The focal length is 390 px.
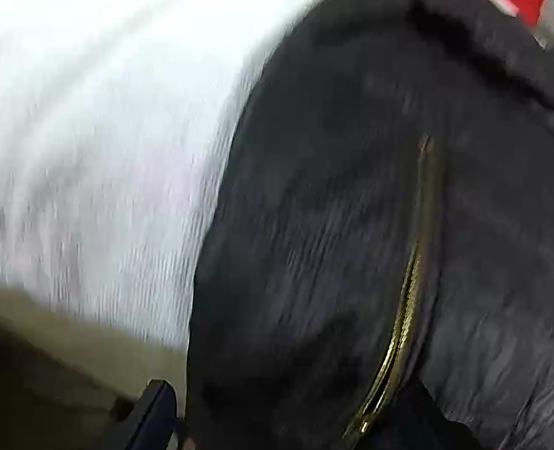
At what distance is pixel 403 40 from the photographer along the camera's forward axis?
0.702 feet

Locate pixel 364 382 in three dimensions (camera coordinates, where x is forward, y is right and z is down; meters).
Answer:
(0.145, 0.036, 0.064)

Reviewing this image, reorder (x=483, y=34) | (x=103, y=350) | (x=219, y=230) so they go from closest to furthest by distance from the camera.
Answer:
(x=219, y=230), (x=103, y=350), (x=483, y=34)

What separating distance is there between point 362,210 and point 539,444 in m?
0.20

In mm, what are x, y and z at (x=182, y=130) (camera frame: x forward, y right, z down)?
(157, -40, -41)

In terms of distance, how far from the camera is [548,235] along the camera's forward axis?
0.624 feet

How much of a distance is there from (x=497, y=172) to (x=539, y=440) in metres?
0.17

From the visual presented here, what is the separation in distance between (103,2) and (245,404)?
0.727ft

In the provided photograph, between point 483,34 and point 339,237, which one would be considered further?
point 483,34

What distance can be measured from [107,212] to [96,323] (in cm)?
4.9

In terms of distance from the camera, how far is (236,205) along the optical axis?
0.459ft

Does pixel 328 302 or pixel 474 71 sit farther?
pixel 474 71

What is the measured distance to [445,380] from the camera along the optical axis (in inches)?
5.92

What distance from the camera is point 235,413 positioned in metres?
0.15

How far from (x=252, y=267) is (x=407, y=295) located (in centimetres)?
6.6

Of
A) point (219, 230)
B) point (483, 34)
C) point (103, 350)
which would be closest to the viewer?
point (219, 230)

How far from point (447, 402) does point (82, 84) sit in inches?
8.76

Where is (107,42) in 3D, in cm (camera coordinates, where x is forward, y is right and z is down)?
(16.3, -8.3, -9.4)

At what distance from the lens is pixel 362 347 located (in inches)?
5.66

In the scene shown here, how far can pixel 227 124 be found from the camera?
0.533 feet

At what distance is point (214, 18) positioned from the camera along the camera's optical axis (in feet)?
0.62

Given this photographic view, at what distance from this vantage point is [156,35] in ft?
0.56

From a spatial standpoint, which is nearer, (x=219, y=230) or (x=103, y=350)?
(x=219, y=230)
